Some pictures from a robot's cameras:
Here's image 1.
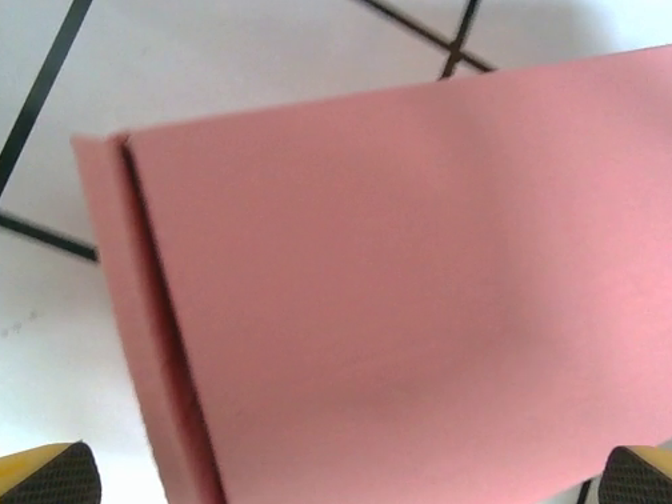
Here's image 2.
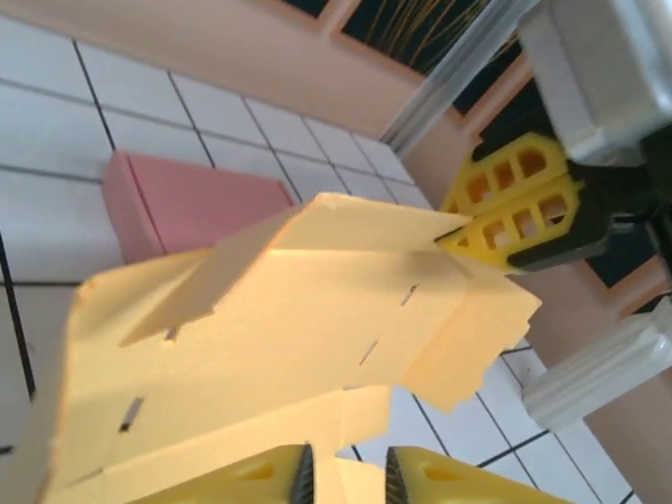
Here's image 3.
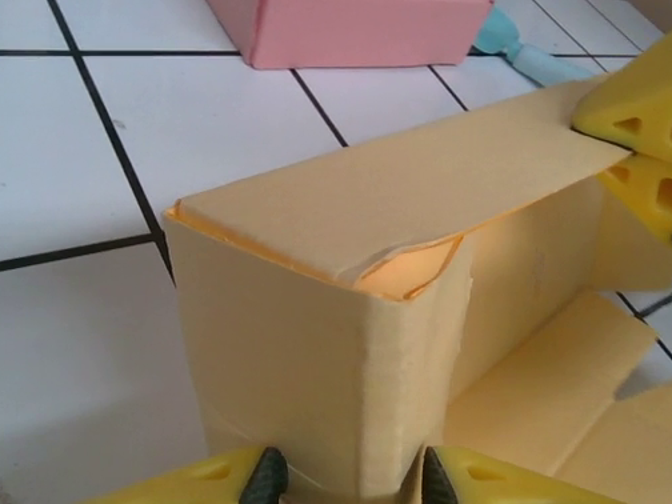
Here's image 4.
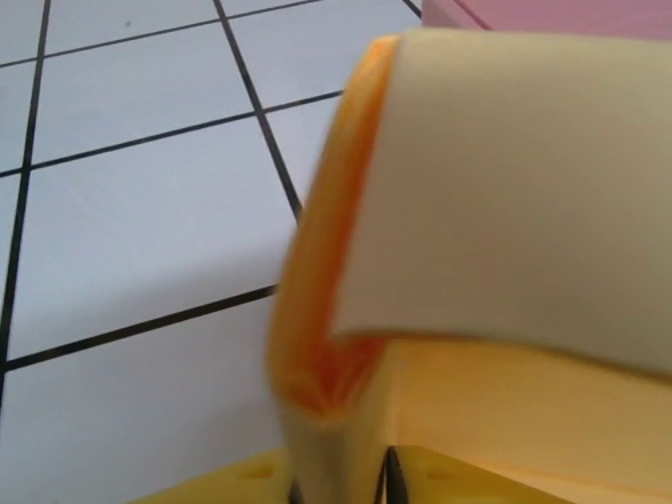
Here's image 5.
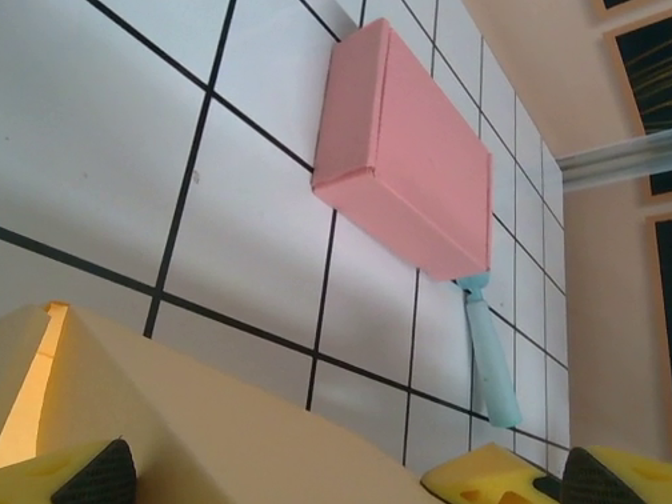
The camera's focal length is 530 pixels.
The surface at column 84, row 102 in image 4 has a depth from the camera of twenty-five centimetres.
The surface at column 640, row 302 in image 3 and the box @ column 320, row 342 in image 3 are twenty-four centimetres apart.
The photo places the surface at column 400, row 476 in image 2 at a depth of eight centimetres.
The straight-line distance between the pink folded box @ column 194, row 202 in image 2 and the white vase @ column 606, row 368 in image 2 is forty-three centimetres.
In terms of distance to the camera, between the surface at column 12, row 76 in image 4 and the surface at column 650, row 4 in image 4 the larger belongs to the surface at column 12, row 76 in image 4.
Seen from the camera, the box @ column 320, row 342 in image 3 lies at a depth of eight centimetres.
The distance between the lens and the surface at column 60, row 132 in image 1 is fourteen centimetres.
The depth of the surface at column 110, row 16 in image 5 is twenty-one centimetres.
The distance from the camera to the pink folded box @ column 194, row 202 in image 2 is thirty-nine centimetres.
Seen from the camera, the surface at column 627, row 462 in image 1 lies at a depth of eight centimetres.
